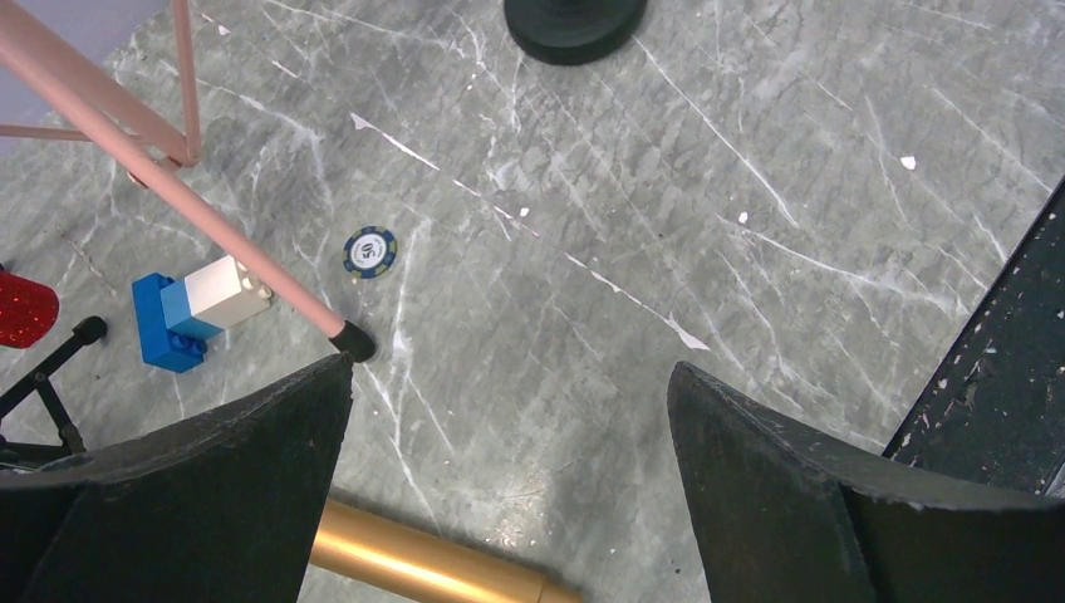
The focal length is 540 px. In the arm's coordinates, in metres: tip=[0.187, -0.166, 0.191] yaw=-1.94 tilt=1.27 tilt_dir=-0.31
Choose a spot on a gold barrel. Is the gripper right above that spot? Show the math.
Gold barrel: at (371, 549)
Spot straight below the gripper: (576, 448)
Error right in the image ≈ -0.107 m
Error up in the image ≈ -0.055 m
Image right, in the arm's axes = (cos(yaw), sin(yaw)) = (cos(-1.94), sin(-1.94)) = (-0.361, -0.933)
Image up, in the arm's axes = (-sin(yaw), cos(yaw)) = (0.933, -0.361)
Move = error right × image right + error up × image up = -0.107 × (-0.361, -0.933) + (-0.055) × (0.933, -0.361) = (-0.013, 0.120) m
New position = tip + move = (0.187, -0.166) + (-0.013, 0.120) = (0.174, -0.046) m
Distance to move = √((-0.013)² + 0.120²) = 0.121 m
Lined up (within 0.02 m)? 0.121 ≥ 0.02, so no
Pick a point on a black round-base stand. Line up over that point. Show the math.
Black round-base stand: at (567, 32)
Spot straight below the gripper: (576, 448)
Error right in the image ≈ 0.000 m
Error up in the image ≈ 0.296 m
Image right, in the arm's axes = (cos(yaw), sin(yaw)) = (cos(-1.94), sin(-1.94)) = (-0.361, -0.933)
Image up, in the arm's axes = (-sin(yaw), cos(yaw)) = (0.933, -0.361)
Move = error right × image right + error up × image up = 0.000 × (-0.361, -0.933) + 0.296 × (0.933, -0.361) = (0.276, -0.107) m
New position = tip + move = (0.187, -0.166) + (0.276, -0.107) = (0.463, -0.273) m
Distance to move = √(0.276² + (-0.107)²) = 0.296 m
Already lined up (within 0.02 m)? 0.296 ≥ 0.02, so no
